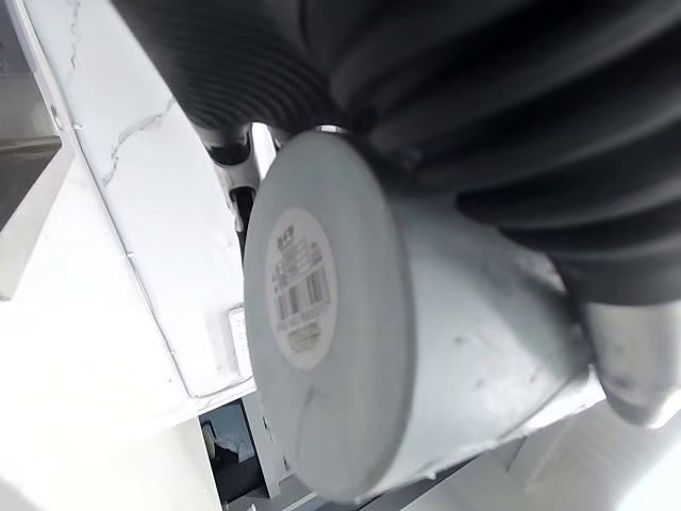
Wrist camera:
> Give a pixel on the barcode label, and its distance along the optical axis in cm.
(x=300, y=281), 9 cm
